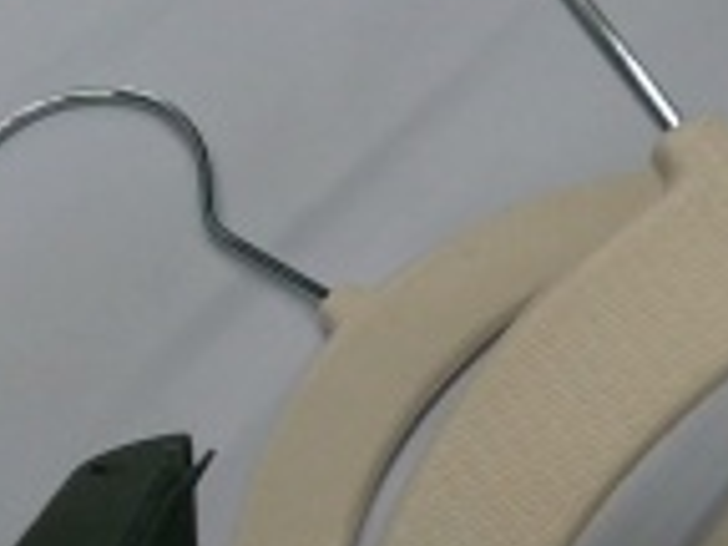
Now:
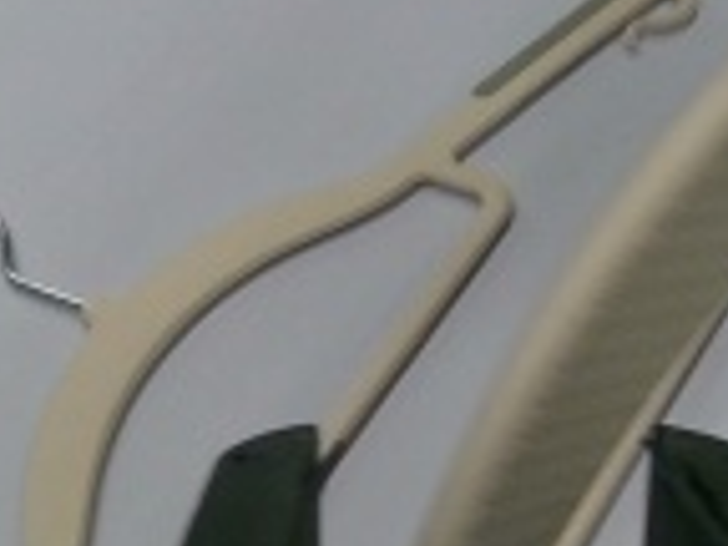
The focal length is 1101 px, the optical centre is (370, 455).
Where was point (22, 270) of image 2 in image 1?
[231, 217]
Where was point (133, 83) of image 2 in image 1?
out of view
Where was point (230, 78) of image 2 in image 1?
out of view
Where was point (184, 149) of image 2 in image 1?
[469, 67]
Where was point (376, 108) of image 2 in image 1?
out of view
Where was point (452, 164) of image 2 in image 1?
out of view
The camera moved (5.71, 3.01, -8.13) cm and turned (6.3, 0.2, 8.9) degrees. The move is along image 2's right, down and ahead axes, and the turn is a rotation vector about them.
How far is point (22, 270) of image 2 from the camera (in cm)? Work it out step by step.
In image 1: (231, 217)
Lens distortion: small
Corrected for the turn = (231, 217) rotated by (-6.3, -0.2, -8.9) degrees = (204, 365)
Parallax in x = 204 - 22 = 182 px
Pixels from centre = 204 - 370 = -166 px
Depth = (focal length × move right - pixels from centre × move ahead) / parallax = (1101 × 5.71 - (-166) × (-8.13)) / 182 = (6286.71 - 1349.58) / 182 = 4937.13 / 182 = 27.1 cm
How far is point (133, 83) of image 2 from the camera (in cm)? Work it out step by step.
In image 1: out of view, so can't triangulate
Estimated depth ≈ 30.8 cm
